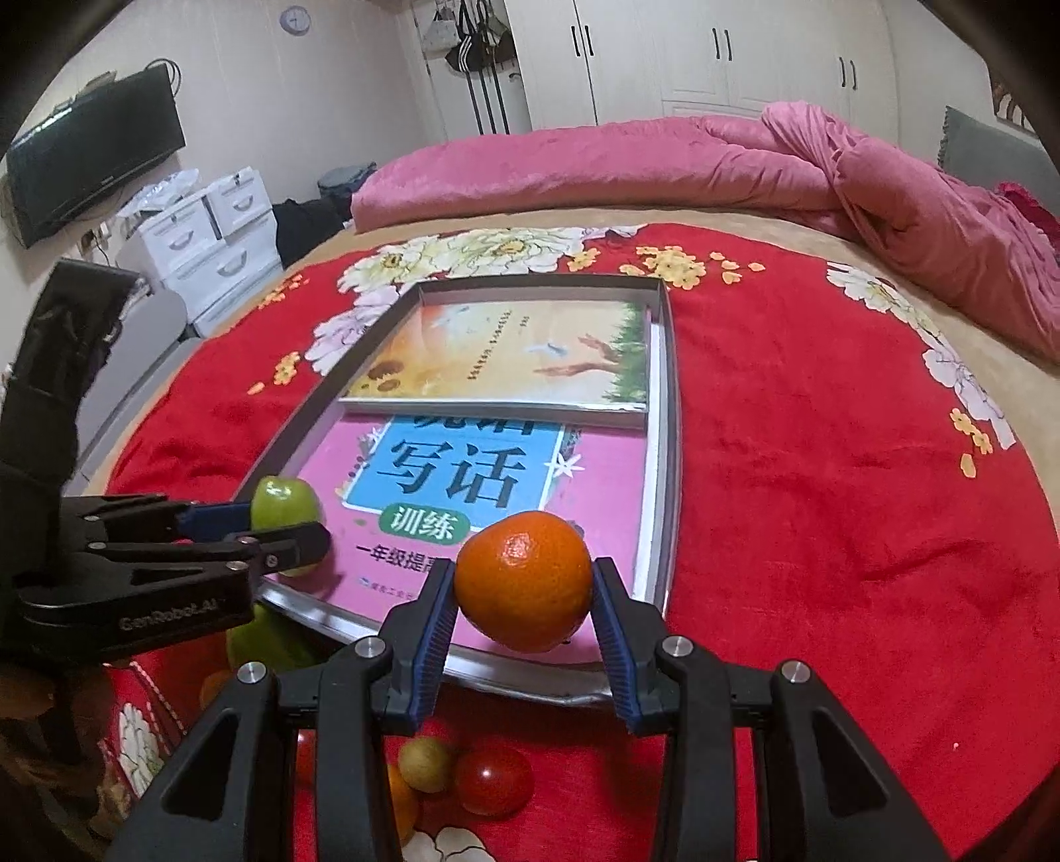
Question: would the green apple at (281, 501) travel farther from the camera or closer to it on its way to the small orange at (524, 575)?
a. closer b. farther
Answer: a.

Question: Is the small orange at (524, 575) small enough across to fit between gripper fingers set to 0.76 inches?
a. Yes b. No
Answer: b.

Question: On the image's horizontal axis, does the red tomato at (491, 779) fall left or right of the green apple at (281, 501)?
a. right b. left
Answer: a.

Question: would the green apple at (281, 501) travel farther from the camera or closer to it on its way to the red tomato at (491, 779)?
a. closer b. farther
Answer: a.

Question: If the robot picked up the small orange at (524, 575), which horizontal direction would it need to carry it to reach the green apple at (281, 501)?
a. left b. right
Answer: a.

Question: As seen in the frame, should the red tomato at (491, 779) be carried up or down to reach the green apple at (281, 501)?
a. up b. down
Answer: a.

